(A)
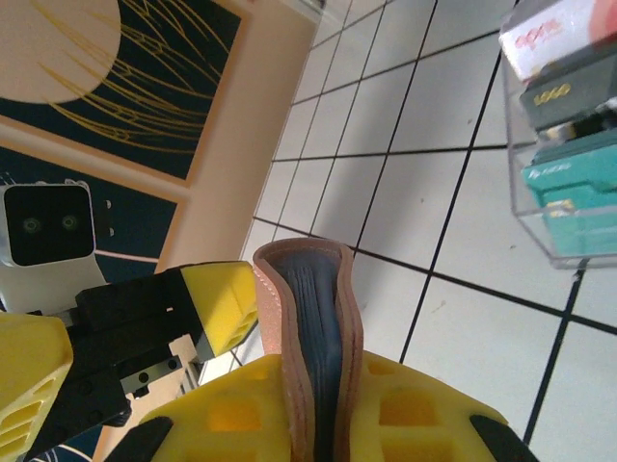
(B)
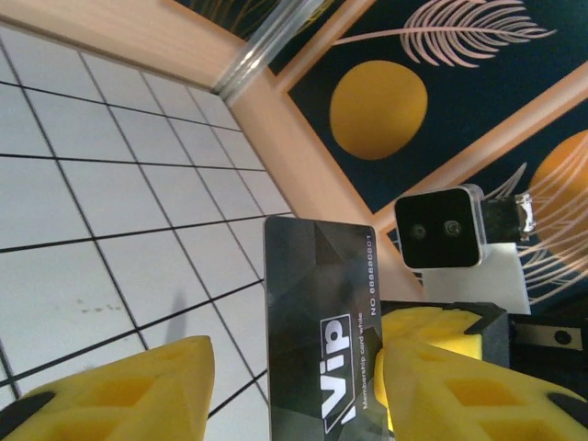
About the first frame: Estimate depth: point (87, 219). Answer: The depth is 21.4 cm.
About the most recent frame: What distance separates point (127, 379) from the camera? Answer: The depth is 7.1 cm.
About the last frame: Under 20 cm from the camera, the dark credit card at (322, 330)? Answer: yep
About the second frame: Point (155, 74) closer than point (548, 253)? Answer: nope
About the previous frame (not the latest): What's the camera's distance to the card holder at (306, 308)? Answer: Approximately 9.0 cm.
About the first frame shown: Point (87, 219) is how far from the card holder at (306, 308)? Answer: About 17.8 cm, straight-line.
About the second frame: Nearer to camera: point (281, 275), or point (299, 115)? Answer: That's point (281, 275).
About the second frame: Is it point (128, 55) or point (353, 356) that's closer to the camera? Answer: It looks like point (353, 356) is nearer.
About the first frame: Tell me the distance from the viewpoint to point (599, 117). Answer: It's 17.5 cm away.
